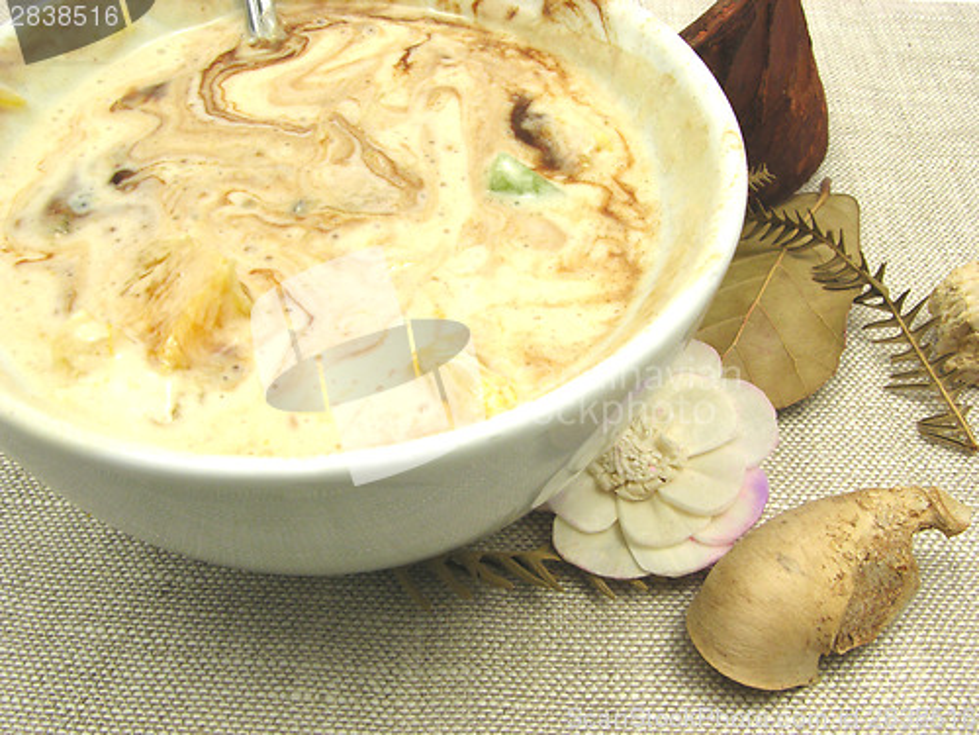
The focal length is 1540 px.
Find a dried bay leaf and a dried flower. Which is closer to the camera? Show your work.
Dried bay leaf: pixel (784, 308), depth ≈ 32.3 cm
Dried flower: pixel (672, 477), depth ≈ 29.0 cm
Comparison: 29.0 < 32.3
Closer to the camera: dried flower
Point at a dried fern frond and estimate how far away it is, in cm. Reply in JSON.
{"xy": [496, 573], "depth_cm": 28.8}
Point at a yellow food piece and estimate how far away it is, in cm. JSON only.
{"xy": [186, 302], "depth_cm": 25.6}
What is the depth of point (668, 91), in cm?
29.5
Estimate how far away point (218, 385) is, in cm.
24.9
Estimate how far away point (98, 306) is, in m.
0.264
